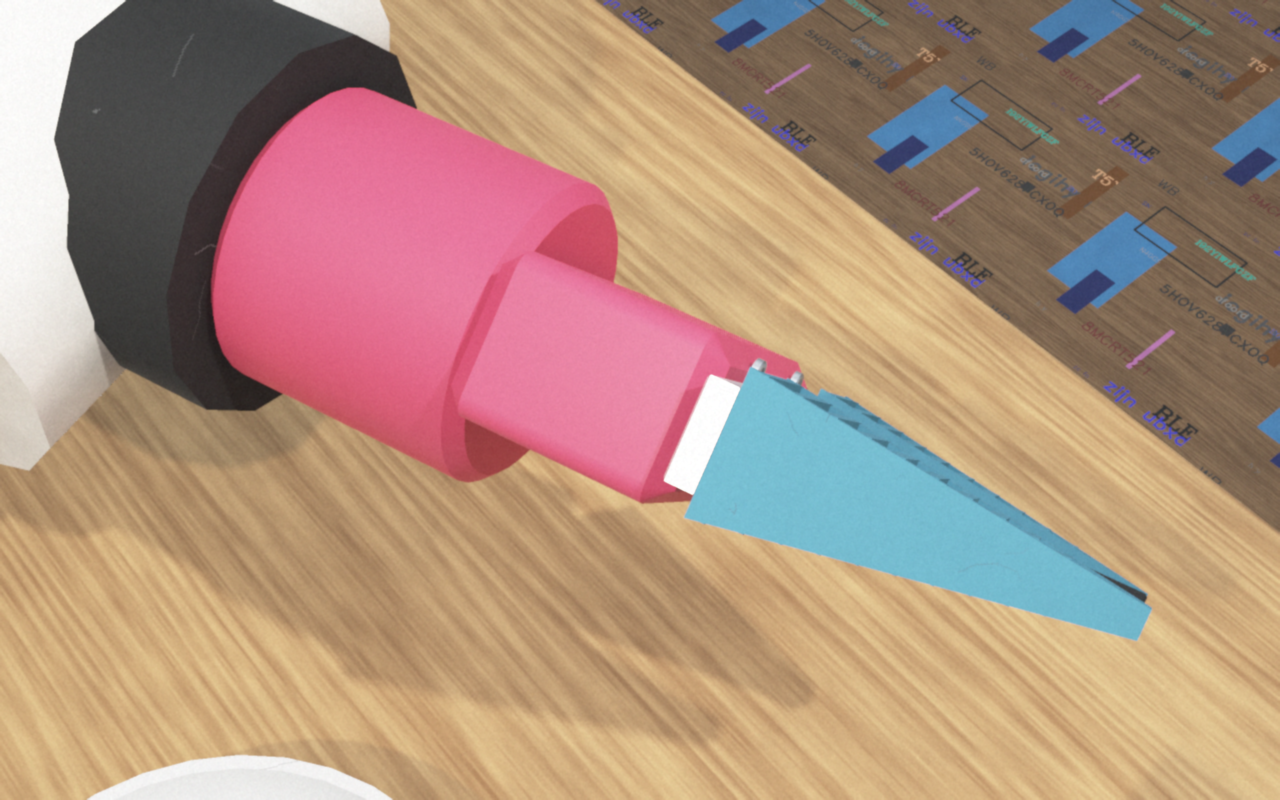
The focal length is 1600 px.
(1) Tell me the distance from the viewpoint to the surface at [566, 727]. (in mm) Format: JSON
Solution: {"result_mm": 391}
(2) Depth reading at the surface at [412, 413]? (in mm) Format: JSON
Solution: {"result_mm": 284}
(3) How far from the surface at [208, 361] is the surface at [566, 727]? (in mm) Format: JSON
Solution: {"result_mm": 137}
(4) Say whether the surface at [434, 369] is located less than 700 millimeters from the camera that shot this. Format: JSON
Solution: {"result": true}
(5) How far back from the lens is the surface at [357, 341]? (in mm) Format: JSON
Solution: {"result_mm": 282}
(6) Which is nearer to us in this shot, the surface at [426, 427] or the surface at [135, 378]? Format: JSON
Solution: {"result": "surface at [426, 427]"}
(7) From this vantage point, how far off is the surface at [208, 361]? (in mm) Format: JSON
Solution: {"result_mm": 307}
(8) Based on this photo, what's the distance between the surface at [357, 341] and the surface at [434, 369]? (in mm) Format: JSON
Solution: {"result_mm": 16}
